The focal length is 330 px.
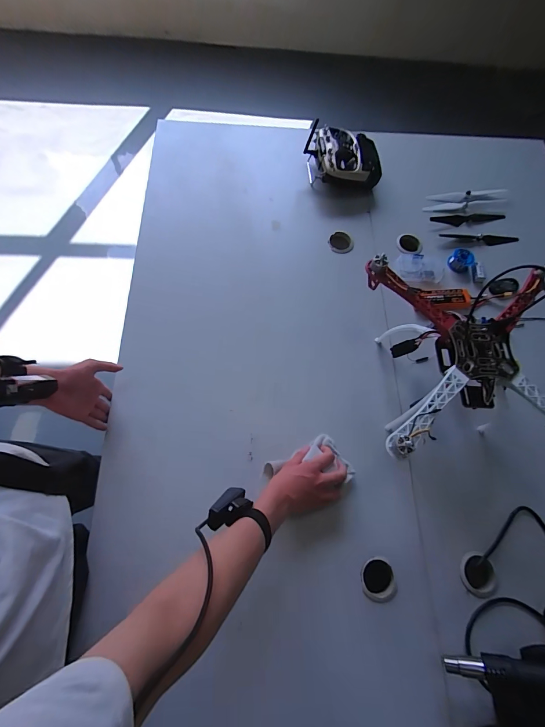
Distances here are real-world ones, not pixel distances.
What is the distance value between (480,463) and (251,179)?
2.873 ft

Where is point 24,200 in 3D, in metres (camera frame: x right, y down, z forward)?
(-1.397, -0.915, 1.842)

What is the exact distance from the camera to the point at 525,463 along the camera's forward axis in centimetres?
65.5

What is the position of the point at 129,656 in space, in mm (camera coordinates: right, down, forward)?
(-112, 229, 256)

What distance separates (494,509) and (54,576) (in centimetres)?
73.5

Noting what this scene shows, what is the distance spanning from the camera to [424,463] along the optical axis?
0.663 meters

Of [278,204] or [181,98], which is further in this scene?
[181,98]

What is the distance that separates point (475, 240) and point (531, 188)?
216 millimetres

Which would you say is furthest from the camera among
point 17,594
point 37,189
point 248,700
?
point 37,189

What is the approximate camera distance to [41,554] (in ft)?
1.301

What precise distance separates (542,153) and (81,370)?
1.250 metres

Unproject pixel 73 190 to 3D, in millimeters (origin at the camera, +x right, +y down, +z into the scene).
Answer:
(-1185, -1032, 1953)

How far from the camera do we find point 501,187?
2.924ft

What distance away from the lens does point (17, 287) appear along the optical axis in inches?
66.64

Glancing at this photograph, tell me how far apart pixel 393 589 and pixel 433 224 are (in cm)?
84.2

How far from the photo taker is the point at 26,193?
73.66 inches

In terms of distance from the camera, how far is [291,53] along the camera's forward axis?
2140 mm

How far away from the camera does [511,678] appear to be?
466 mm

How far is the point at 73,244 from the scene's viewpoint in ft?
5.425

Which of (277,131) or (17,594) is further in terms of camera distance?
(277,131)

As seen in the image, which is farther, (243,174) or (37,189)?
(37,189)

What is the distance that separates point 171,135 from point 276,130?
1.030ft

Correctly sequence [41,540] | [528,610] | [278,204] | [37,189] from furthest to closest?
1. [37,189]
2. [278,204]
3. [528,610]
4. [41,540]
